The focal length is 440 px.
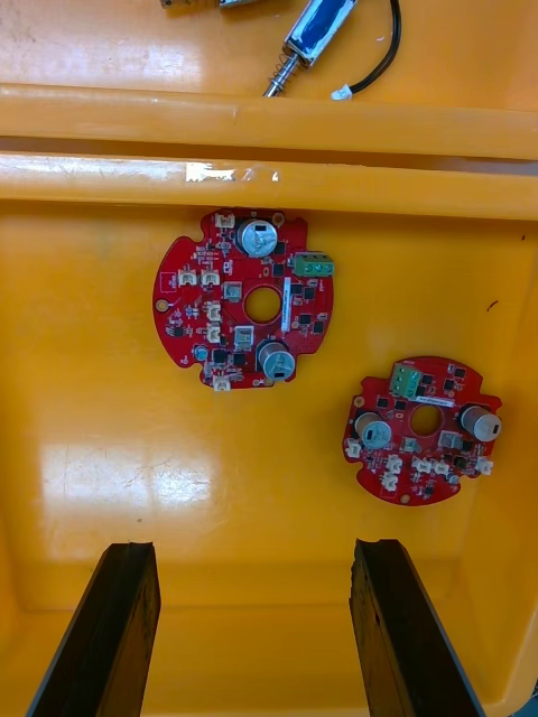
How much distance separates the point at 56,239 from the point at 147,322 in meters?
0.06

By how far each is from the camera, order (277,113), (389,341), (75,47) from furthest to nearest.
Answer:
(389,341) > (75,47) > (277,113)

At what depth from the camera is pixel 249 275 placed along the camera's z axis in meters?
0.22

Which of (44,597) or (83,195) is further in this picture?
(44,597)

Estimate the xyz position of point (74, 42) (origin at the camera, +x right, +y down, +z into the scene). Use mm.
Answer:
(-79, -131, 186)

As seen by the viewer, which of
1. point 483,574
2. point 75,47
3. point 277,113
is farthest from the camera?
point 483,574

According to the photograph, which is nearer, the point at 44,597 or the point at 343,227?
the point at 343,227

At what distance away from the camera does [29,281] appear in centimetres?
22.0

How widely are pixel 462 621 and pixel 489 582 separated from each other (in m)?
0.05

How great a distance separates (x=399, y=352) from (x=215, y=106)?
16.0 cm

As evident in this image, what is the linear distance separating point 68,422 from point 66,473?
0.115ft

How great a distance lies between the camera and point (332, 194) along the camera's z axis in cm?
15.2

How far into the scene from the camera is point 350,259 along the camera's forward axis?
22.5 centimetres

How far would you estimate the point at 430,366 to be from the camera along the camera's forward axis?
245 millimetres

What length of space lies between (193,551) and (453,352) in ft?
0.67

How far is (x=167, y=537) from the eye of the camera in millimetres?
281

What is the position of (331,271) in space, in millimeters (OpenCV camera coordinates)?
(35, -37, 215)

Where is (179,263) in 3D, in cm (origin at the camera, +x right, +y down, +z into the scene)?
(-3.7, -3.9, 20.8)

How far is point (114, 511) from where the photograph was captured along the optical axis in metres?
0.27

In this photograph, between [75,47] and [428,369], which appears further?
[428,369]

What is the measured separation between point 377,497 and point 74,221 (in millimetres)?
236

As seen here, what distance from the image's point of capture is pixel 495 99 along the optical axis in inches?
7.96

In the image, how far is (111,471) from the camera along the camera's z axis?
26.2 centimetres
